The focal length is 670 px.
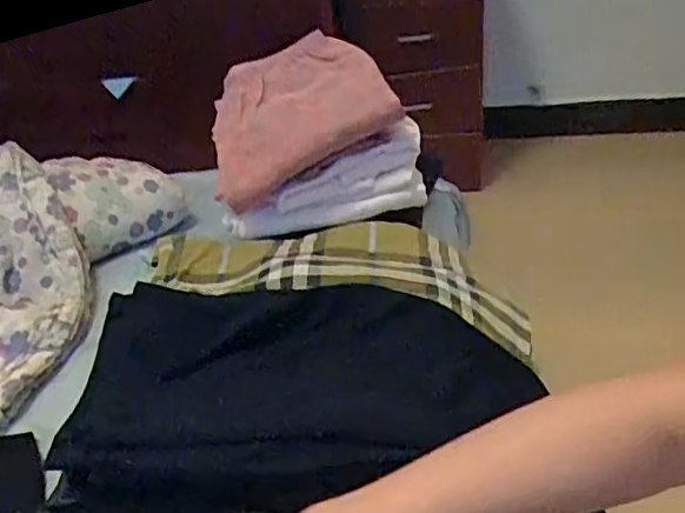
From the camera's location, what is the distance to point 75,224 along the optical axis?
89.7 centimetres

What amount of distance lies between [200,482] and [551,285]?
109.1cm

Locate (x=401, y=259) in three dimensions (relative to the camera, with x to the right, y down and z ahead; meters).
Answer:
(0.071, 0.004, 0.802)

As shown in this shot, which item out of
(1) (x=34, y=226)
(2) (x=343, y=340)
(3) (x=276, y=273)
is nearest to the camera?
(2) (x=343, y=340)

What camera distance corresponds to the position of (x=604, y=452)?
348 millimetres

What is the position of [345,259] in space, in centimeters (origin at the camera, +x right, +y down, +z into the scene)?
(0.3, 0.3, 78.7)

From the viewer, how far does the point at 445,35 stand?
74.9cm

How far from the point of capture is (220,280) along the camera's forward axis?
0.80 meters

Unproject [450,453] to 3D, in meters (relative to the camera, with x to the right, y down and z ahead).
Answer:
(0.060, 0.109, 0.373)

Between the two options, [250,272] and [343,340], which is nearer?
[343,340]

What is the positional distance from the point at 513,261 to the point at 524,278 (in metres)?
0.06

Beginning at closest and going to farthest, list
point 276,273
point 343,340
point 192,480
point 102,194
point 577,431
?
point 577,431 → point 192,480 → point 343,340 → point 276,273 → point 102,194

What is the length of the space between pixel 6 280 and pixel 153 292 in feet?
0.88

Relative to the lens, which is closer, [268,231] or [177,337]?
[177,337]

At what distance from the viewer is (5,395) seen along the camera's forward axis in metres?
0.68

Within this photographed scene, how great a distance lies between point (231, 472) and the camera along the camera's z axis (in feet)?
1.70

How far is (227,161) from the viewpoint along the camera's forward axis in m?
0.85

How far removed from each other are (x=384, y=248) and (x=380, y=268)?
5.1 centimetres

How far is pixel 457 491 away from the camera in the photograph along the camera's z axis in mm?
355

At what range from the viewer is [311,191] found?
0.86 m

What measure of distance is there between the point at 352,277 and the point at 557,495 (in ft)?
1.38

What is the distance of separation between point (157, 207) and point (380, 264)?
359 mm
